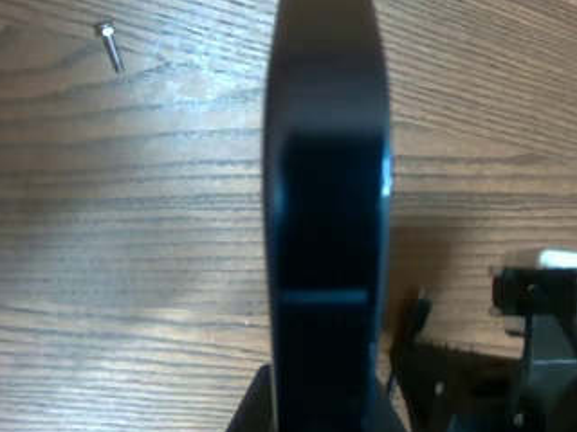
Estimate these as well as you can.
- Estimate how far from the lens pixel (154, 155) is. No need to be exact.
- 11 in
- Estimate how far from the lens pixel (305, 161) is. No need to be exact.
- 2 in
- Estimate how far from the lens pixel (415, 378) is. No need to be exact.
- 13 in
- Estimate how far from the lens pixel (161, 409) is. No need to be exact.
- 12 in
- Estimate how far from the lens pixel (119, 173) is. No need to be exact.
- 11 in
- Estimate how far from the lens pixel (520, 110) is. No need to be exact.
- 14 in
